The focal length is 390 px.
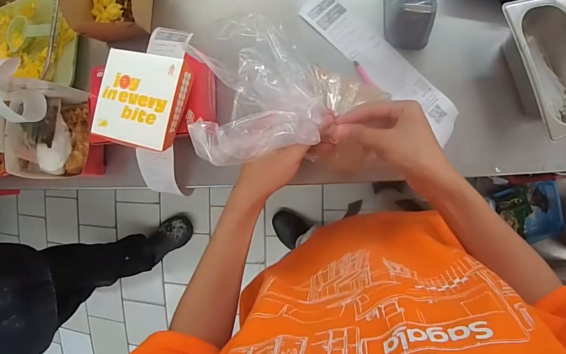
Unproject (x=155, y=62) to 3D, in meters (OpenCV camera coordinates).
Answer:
(-0.149, -0.131, 0.425)

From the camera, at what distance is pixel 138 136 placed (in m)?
0.431

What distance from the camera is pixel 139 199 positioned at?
1.412 m

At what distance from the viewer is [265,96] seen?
1.229 feet

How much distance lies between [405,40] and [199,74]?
0.877ft

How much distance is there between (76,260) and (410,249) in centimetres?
108.5

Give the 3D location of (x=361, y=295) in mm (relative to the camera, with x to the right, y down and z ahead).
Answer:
(63, 98, 307)

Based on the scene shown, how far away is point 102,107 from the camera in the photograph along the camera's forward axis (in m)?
0.436

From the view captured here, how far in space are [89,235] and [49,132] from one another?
1.075 meters

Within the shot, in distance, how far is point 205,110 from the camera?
0.491 metres

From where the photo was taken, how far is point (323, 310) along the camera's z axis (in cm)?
31.3

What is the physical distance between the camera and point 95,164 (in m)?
0.526

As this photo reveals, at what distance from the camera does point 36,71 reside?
549mm

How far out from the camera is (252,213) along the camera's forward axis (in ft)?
1.286

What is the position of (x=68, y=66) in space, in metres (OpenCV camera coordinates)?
(-0.345, -0.168, 0.539)
